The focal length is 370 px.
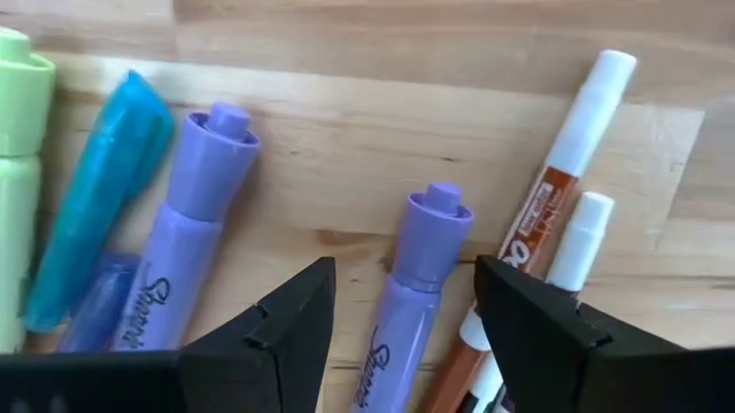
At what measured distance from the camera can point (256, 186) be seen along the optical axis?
10.8 centimetres

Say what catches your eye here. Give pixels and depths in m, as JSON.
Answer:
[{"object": "purple marker", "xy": [424, 258], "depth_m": 0.103}]

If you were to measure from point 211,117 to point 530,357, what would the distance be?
0.091 meters

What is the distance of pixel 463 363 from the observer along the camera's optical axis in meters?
0.119

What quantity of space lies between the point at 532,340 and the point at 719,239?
0.088 m

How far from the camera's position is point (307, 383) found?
7.7 centimetres

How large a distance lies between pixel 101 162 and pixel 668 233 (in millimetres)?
165

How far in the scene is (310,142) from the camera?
0.104m

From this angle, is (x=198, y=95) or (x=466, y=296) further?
(x=466, y=296)

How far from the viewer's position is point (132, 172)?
3.94 inches

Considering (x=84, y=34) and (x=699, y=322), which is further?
(x=699, y=322)

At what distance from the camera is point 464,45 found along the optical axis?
0.314 ft

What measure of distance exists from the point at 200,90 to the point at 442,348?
110 mm

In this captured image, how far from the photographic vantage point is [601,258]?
117 millimetres

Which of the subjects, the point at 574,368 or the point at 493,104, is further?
the point at 493,104

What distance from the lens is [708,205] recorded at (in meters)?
0.111

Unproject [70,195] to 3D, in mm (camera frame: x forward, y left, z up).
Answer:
(99, 81, 3)

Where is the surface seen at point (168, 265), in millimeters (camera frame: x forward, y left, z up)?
(97, 54, -15)
